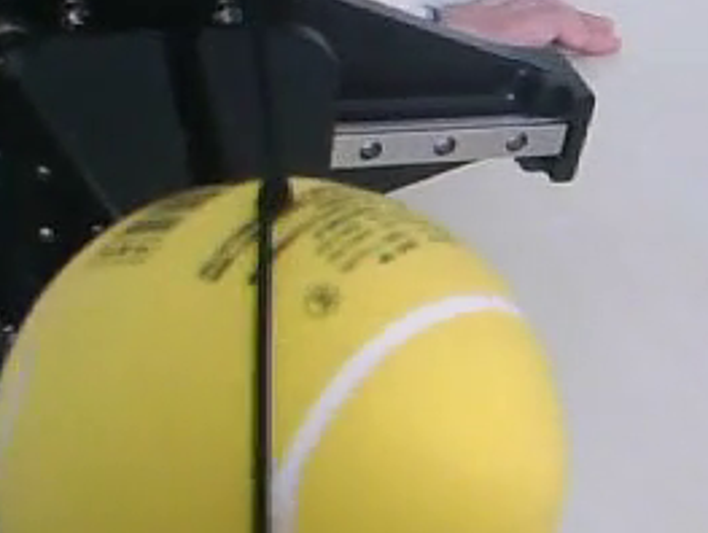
Roughly how far is the tennis ball seen at (278,496) from point (359,351) in the actual scene, in cm?
Answer: Roughly 1.4 cm.
What distance is the tennis ball seen at (278,496) from the camera at, in cm?
Answer: Roughly 11.3 cm.
What's the camera's distance to point (103,265), in cm?
Answer: It's about 12.7 cm away.
I'd like to know which is nearer the camera: point (391,442) or point (668,391).
Answer: Closer: point (391,442)
